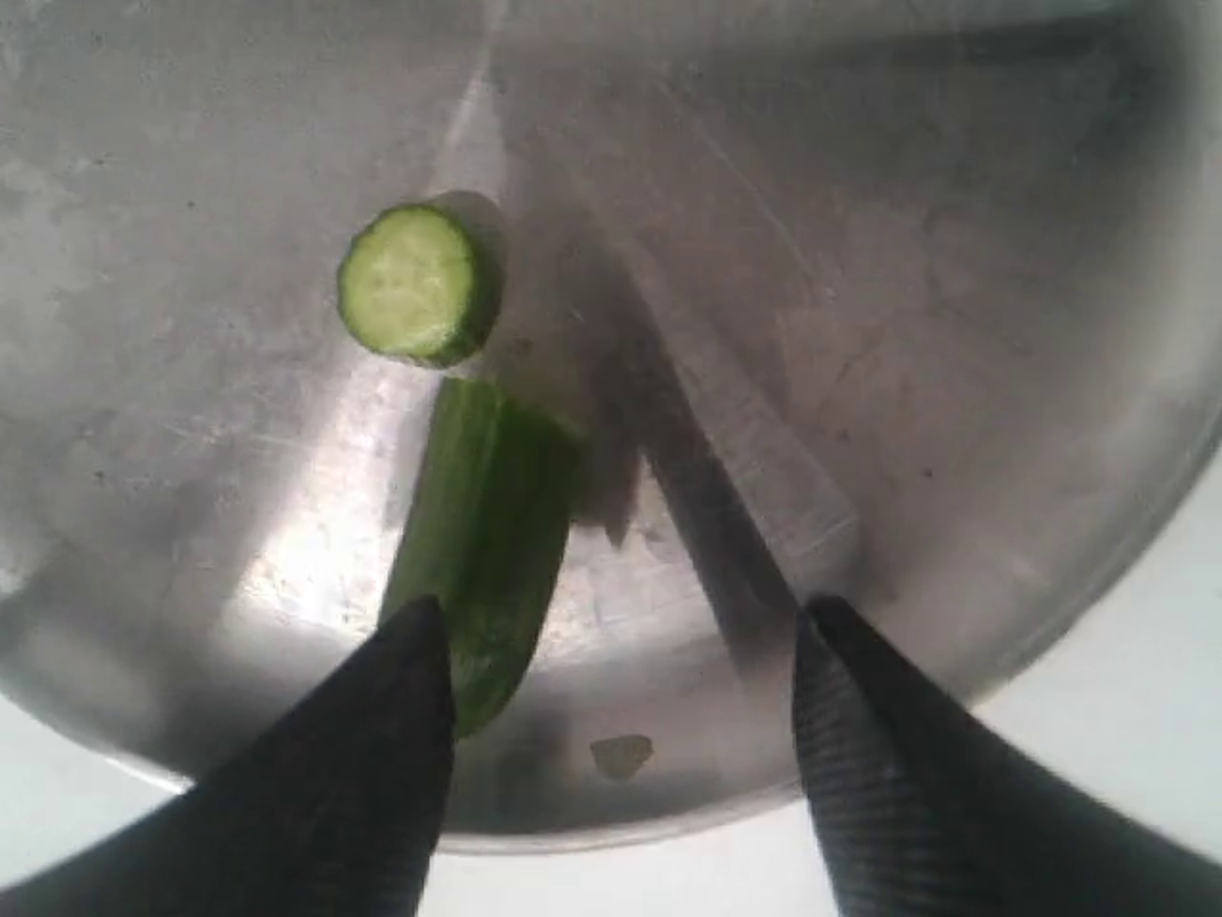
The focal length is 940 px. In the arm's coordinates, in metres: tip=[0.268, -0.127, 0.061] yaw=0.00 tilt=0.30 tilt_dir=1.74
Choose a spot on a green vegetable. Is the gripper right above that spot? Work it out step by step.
Green vegetable: pixel (485, 533)
Going straight down, the gripper lands at: (631, 585)
Error right in the image: about -0.019 m
Error up in the image: about 0.014 m
Image right, in the arm's axes = (cos(yaw), sin(yaw)) = (cos(0.00), sin(0.00)) = (1.000, 0.000)
Image up, in the arm's axes = (-sin(yaw), cos(yaw)) = (0.000, 1.000)
Move = error right * image right + error up * image up = -0.019 * (1.000, 0.000) + 0.014 * (0.000, 1.000) = (-0.019, 0.014) m
Target = tip + move = (0.268, -0.127) + (-0.019, 0.014) = (0.249, -0.113) m
Length of the move = sqrt((-0.019)^2 + 0.014^2) = 0.024 m
Lined up (within 0.02 m)? 0.024 >= 0.02, so no
